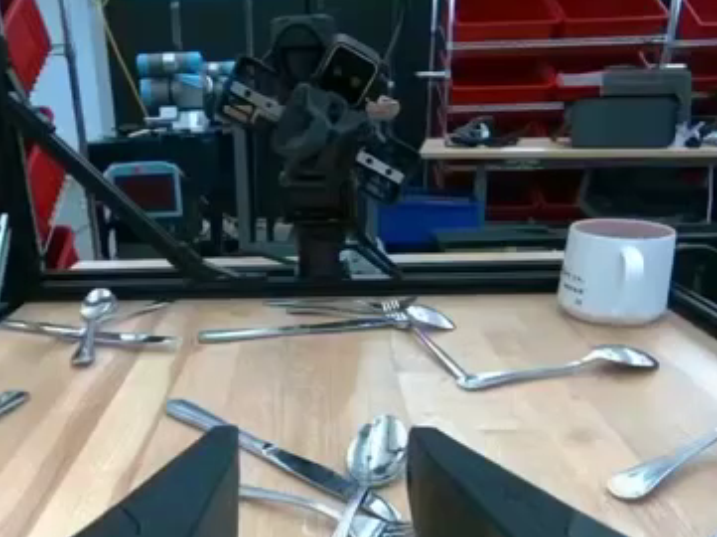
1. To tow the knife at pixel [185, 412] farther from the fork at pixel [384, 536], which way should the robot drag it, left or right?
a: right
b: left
b
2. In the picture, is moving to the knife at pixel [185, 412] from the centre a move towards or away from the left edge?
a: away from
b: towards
b
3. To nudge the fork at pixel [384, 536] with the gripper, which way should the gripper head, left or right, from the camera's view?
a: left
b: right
b
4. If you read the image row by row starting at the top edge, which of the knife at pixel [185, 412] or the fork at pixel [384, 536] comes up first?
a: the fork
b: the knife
b
